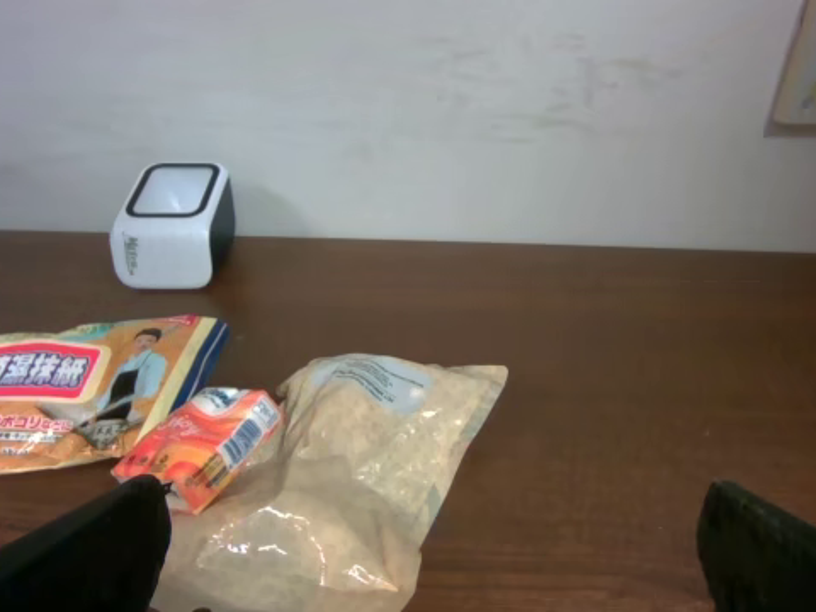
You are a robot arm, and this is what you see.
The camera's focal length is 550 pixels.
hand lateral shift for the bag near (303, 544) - Left: 5.7cm.
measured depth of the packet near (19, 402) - 32.7cm.
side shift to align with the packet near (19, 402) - Left: 24.8cm.
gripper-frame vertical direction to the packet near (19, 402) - Down.
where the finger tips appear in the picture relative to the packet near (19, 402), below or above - Below.
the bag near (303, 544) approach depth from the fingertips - 10.4cm.
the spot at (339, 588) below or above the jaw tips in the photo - Below.
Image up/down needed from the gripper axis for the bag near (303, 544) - Down.
